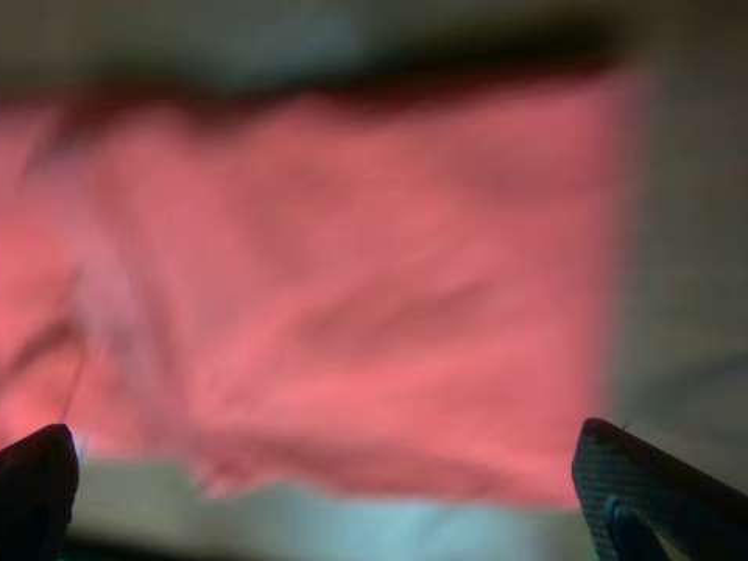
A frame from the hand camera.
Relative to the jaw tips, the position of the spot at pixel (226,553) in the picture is lower.
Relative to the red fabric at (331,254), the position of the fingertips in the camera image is lower.
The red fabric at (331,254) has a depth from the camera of 20.9 cm.
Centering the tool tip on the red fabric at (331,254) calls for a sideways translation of 0.3 cm to the right.
